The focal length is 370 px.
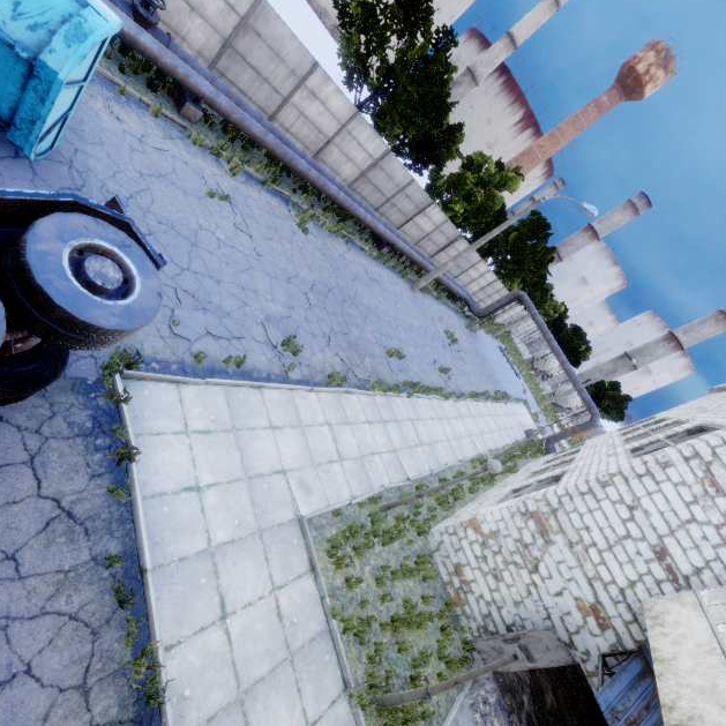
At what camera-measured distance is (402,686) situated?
300 inches

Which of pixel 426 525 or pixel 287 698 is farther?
pixel 426 525

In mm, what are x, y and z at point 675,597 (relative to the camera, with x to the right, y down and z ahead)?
(6571, 4917, 7728)

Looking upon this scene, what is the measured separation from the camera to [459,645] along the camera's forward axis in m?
9.75

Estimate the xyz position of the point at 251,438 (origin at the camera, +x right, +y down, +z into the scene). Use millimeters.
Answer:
(-2328, 1561, 7710)

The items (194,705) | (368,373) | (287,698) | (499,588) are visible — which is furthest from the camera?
(368,373)

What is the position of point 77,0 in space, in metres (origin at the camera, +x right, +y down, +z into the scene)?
(-4.38, -5.57, 5.69)

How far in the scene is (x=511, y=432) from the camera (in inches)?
1032

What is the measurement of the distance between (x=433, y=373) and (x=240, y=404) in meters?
12.7

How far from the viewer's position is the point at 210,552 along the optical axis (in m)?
5.94

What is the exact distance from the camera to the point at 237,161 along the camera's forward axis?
13.2m

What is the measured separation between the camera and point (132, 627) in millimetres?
4650

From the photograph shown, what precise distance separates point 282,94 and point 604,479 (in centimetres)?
1779

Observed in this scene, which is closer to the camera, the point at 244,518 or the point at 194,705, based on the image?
the point at 194,705

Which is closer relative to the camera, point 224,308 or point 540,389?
point 224,308

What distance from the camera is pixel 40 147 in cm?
671

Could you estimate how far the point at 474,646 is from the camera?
947cm

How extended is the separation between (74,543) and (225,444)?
2739mm

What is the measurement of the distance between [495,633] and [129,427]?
10.2 metres

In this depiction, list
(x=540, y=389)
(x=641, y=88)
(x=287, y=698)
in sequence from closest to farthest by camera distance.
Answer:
(x=287, y=698), (x=540, y=389), (x=641, y=88)

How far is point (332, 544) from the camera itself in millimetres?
7928

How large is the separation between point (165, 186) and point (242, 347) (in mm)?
4797

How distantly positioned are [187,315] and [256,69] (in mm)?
11945
